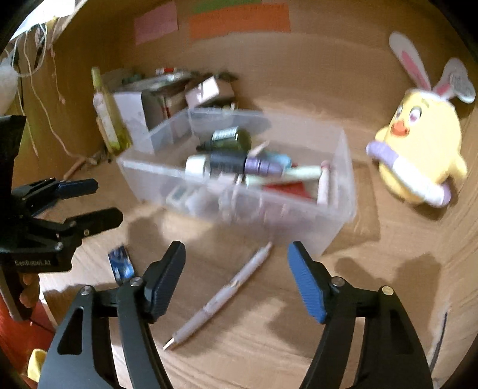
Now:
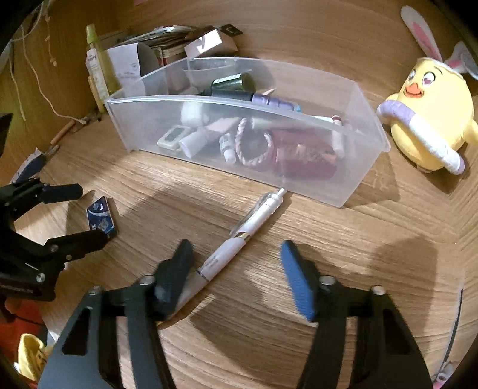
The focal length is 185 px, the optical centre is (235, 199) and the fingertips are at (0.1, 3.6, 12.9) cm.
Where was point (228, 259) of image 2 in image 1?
[225, 301]
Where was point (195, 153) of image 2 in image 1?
[198, 212]
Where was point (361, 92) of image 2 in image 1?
[346, 142]
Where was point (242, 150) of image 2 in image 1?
[236, 213]
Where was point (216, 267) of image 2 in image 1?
[216, 307]
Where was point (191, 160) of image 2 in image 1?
[195, 217]
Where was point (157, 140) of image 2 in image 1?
[166, 198]
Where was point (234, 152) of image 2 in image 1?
[230, 213]
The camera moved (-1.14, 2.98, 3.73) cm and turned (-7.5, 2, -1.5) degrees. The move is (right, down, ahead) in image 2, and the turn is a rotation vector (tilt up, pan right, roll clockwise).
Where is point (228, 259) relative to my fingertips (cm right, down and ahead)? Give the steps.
Same point in image 1: (225, 301)
Lens distortion: too large to triangulate
Estimated depth ≈ 11.6 cm
Right of the camera = (x − centre x) × depth ÷ focal length = (228 − 235) × 11.6 ÷ 185 = -0.4 cm
Down from the camera = (y − centre y) × depth ÷ focal length = (259 − 199) × 11.6 ÷ 185 = 3.8 cm
Offset = (right, down, depth) − fingertips = (-0.4, 3.8, 11.6) − (0.1, 3.6, 12.9) = (-0.5, 0.2, -1.3) cm
Between the fingers? yes
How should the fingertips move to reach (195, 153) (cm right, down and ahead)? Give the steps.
Same point in image 1: (198, 212)
Lens distortion: small
With the camera's turn undone = (198, 212) rotated by (7.5, -2, 1.5) degrees = (191, 187)
Parallax in y = 187 − 153 = 34 px
Pixels from centre = 187 − 199 = -12 px
Depth = (focal length × move down − pixels from centre × move ahead) ÷ parallax = (185 × 2.98 − (-12) × 3.73) ÷ 34 = (551.3 − (-44.76)) ÷ 34 = 596.06 ÷ 34 = 17.5 cm
Right of the camera ≈ -4.0 cm
Down from the camera ≈ -4.6 cm
Offset = (right, down, depth) − fingertips = (-4.0, -4.6, 17.5) − (0.1, 3.6, 12.9) = (-4.1, -8.2, 4.6) cm
Between the fingers? no
